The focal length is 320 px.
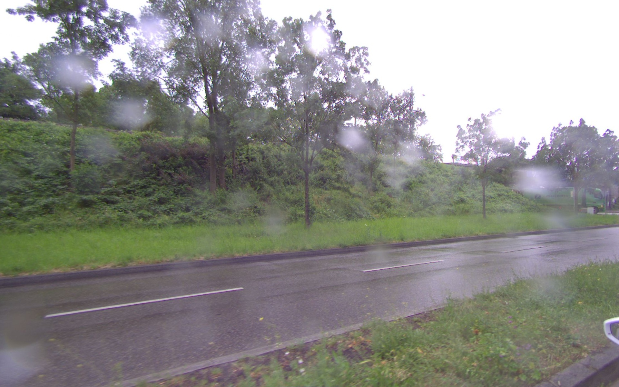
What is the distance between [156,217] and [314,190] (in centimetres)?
1077

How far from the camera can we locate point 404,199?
24.8 metres

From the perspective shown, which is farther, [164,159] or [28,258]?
[164,159]

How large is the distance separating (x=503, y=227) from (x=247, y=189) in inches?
576

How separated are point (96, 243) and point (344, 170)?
1873 cm

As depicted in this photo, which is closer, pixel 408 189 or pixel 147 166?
pixel 147 166

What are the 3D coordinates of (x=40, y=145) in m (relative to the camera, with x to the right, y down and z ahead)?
(-14.66, -2.60, 17.16)

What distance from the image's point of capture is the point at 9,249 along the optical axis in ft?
28.5

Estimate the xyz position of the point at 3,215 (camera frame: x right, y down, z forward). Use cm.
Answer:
(-1216, 75, 1249)

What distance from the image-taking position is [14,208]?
1314cm

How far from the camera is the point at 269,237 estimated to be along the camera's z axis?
1242 centimetres

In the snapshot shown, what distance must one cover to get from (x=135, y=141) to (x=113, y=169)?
3.51m

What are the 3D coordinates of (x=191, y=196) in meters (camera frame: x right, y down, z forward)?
(-6.54, 0.05, 17.28)

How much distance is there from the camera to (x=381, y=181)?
2809 centimetres

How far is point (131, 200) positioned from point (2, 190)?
17.3ft

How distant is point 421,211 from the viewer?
2273cm

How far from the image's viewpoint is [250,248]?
9.85 metres

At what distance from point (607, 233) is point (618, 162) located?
59.7 feet

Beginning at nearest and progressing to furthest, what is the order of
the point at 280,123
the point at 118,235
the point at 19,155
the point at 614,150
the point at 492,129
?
the point at 118,235, the point at 280,123, the point at 19,155, the point at 492,129, the point at 614,150

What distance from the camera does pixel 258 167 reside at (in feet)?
71.1

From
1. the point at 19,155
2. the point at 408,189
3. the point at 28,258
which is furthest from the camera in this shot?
the point at 408,189

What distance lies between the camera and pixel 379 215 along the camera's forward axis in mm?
20418
